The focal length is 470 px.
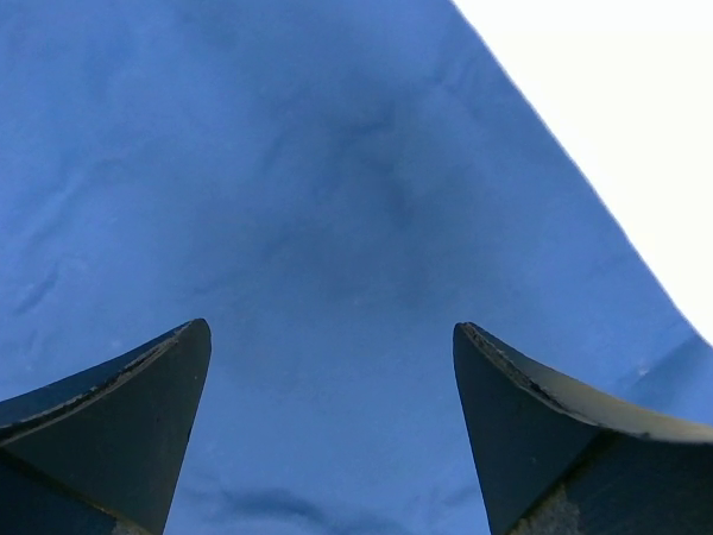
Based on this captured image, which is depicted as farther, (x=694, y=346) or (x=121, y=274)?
(x=694, y=346)

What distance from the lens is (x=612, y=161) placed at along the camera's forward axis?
0.216 m

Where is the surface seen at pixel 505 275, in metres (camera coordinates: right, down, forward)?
(0.073, 0.004, 0.231)

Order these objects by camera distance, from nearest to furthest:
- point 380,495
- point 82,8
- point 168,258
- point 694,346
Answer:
point 82,8, point 168,258, point 694,346, point 380,495

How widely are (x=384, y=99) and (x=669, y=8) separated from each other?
0.124m

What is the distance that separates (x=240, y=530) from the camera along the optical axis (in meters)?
0.282

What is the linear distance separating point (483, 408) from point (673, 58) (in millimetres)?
185

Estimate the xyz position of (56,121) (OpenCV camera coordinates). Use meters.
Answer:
(-0.125, -0.061, 0.192)

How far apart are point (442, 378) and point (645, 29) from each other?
7.26 inches

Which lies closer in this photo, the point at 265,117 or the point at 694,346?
the point at 265,117

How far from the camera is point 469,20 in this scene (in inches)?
7.51

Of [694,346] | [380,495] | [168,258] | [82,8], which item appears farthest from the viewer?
[380,495]

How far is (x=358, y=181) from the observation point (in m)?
0.209

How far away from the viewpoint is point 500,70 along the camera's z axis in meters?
0.197

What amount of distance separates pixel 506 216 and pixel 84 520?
0.196 m

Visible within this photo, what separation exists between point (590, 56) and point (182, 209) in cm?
18.9

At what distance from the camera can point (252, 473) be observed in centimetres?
26.6

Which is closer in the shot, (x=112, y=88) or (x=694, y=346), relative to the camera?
(x=112, y=88)

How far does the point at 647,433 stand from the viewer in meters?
0.064

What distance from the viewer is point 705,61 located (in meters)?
0.205

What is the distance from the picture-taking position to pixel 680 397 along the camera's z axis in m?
0.250

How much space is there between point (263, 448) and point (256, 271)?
4.23 inches

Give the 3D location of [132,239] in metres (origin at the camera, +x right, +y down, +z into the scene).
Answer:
(-0.103, -0.013, 0.212)
